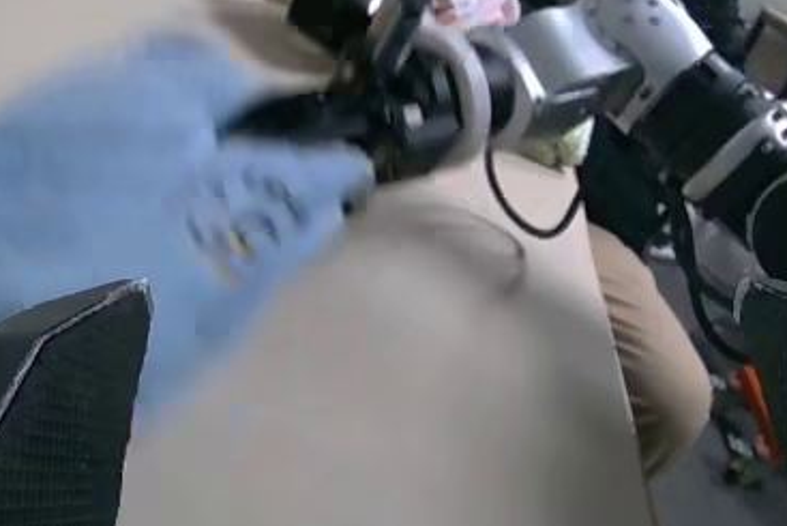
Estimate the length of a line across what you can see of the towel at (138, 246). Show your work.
Actual size: about 11.4 cm
Edge pixels: (0, 107), (232, 340)
Size in the image = sqrt((232 - 0)^2 + (340 - 107)^2) = 329 px
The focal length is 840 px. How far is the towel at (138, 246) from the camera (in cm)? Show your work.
Depth = focal length * actual size / size in the image = 840 * 11.4 / 329 = 29.1 cm
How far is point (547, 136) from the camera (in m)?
0.42
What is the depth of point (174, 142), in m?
0.30
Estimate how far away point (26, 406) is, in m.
0.07
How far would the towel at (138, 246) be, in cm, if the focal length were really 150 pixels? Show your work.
Depth = focal length * actual size / size in the image = 150 * 11.4 / 329 = 5.2 cm
